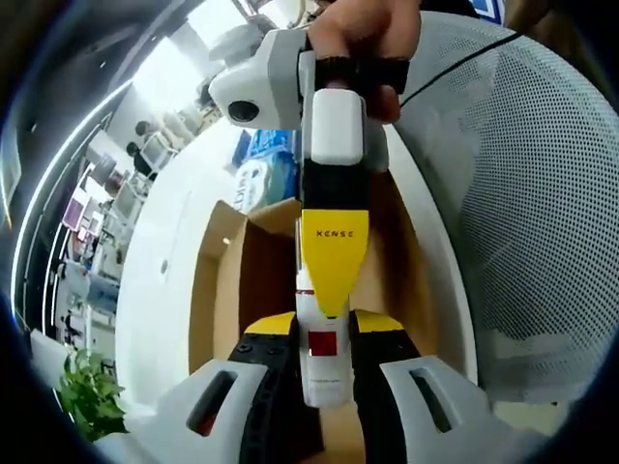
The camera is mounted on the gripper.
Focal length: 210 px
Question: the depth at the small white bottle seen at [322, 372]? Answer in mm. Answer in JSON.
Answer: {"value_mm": 86}

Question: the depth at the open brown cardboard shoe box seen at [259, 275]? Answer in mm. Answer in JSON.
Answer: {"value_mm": 198}

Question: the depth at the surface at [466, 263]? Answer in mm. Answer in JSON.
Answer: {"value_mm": 173}

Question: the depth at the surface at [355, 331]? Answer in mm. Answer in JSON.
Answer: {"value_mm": 91}

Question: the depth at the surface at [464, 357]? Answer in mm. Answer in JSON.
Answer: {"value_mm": 135}

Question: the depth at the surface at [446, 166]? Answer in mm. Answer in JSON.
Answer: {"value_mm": 196}

